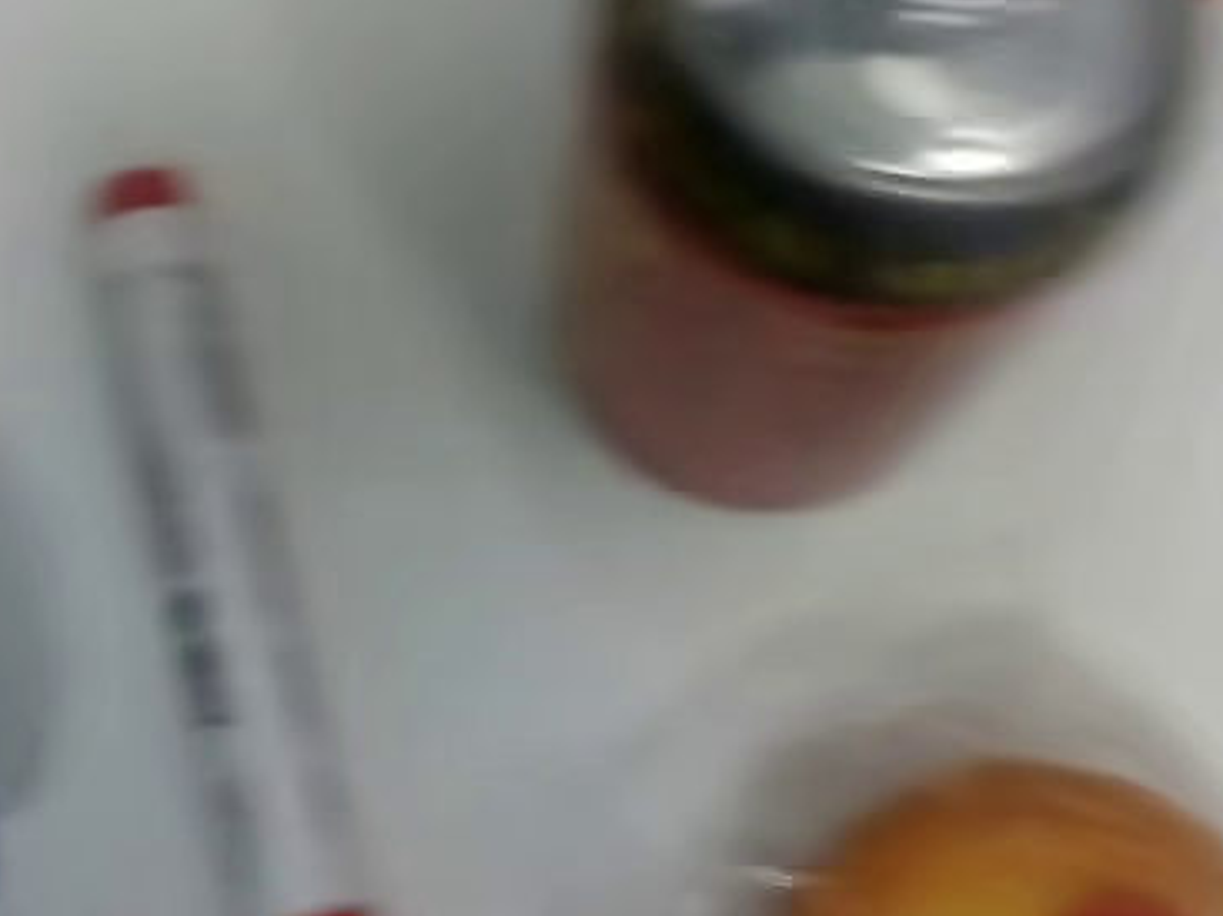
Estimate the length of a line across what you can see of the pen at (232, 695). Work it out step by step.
Actual span ≈ 1.8 cm
Opposite edges: (183, 707), (319, 674)
Apparent span = √((319 - 183)² + (707 - 674)²) = 140 px
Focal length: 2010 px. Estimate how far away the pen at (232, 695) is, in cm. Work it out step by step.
Depth = focal length × actual span / apparent span = 2010 × 1.8 / 140 = 25.8 cm
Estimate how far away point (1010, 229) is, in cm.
18.9
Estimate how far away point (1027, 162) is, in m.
0.187
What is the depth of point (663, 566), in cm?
28.2
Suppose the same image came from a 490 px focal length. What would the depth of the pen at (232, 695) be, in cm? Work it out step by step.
Depth = focal length × actual span / apparent span = 490 × 1.8 / 140 = 6.3 cm
